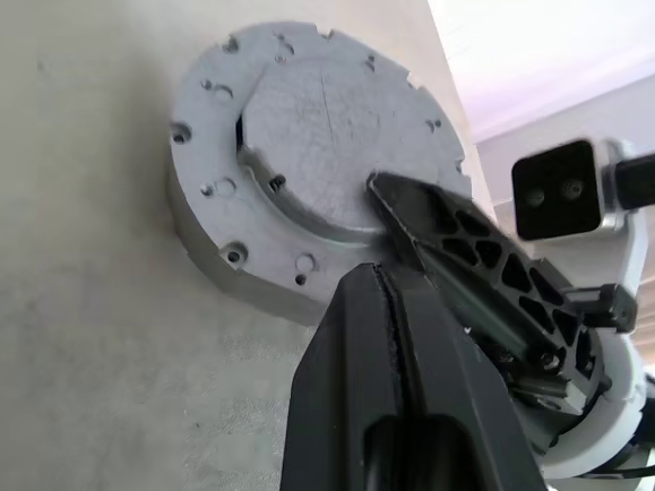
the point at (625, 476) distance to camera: 142mm
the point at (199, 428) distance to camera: 120mm
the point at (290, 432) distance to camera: 61mm
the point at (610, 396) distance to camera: 131mm
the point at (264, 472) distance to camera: 134mm
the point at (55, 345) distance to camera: 97mm
